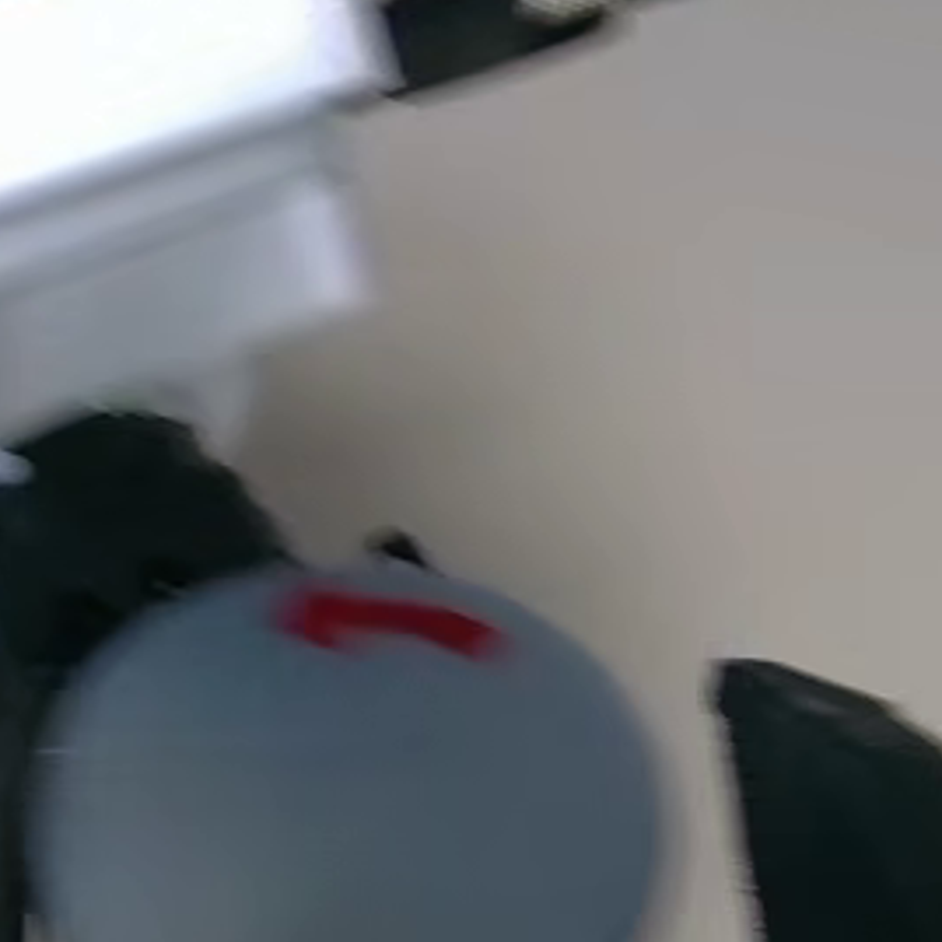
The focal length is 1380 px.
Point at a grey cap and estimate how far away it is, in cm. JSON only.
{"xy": [348, 810], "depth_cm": 10.5}
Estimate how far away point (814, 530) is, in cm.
35.3
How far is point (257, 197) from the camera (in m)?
0.122
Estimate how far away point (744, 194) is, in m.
0.432
